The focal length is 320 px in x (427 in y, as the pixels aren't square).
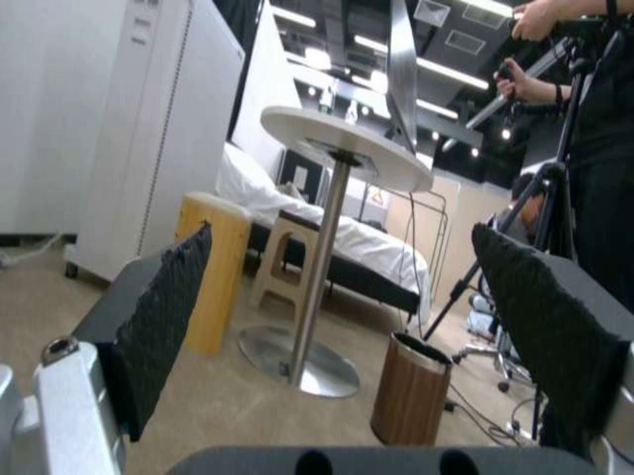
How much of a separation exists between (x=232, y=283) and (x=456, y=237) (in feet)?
16.141

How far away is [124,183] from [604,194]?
1.547m

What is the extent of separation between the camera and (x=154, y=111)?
1091mm

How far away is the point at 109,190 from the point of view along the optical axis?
1.099 m

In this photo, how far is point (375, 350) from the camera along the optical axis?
1.777m

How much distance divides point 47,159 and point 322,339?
4.384 ft

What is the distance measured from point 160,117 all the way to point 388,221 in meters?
4.239

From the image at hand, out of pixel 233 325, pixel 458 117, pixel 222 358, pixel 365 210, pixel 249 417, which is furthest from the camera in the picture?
pixel 458 117

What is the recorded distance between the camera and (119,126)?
109.2cm

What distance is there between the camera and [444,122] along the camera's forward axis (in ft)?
21.111

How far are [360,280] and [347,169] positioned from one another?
3.149 ft

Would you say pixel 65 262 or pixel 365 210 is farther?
pixel 365 210

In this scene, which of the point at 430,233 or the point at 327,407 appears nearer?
the point at 327,407

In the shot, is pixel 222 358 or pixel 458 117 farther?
pixel 458 117

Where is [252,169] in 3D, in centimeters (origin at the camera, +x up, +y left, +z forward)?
(38.2, 48.0, 237.8)

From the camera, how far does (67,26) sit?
4.207 ft

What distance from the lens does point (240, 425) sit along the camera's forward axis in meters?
0.770

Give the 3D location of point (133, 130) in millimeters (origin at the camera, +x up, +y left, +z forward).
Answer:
(279, 629, 1092)

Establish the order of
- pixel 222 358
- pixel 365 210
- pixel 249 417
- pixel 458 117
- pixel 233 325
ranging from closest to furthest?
1. pixel 249 417
2. pixel 222 358
3. pixel 233 325
4. pixel 365 210
5. pixel 458 117

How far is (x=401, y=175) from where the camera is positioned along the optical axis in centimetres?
127.2

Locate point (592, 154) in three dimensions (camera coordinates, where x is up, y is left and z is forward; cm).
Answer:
(20.9, -91.3, 105.1)

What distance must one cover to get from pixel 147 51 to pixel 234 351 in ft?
2.738

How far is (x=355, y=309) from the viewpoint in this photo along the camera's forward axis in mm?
2594
